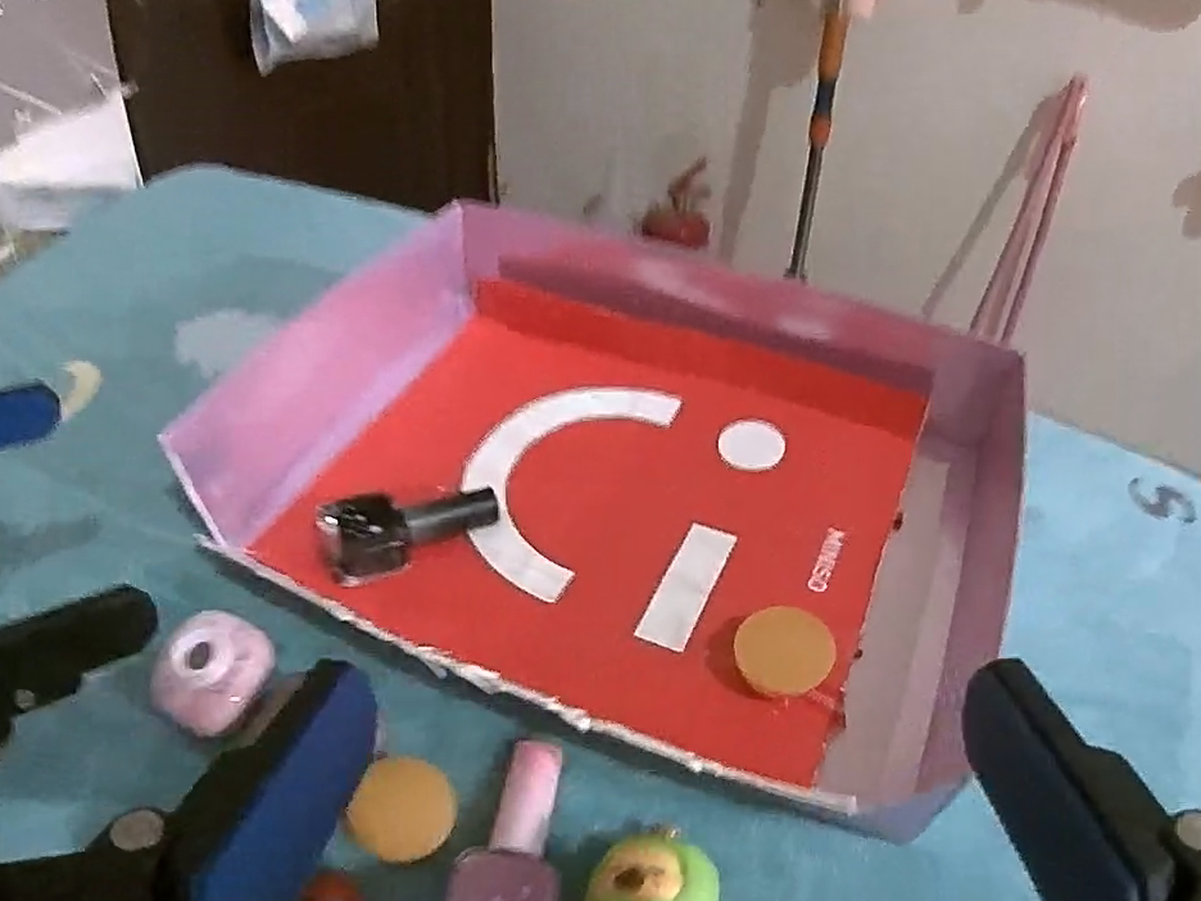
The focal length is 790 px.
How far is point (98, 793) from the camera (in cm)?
22.7
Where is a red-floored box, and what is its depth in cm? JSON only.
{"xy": [697, 443], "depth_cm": 38.4}
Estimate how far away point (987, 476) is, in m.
0.344
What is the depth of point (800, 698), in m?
0.284
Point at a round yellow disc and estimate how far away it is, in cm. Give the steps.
Location: (782, 646)
Opposite edges: (734, 651), (835, 651)
Apparent span = 835 − 734 = 101 px
Actual span ≈ 3.8 cm
Distance from the camera = focal length × actual span ÷ apparent span = 790 × 3.8 ÷ 101 = 29.7 cm
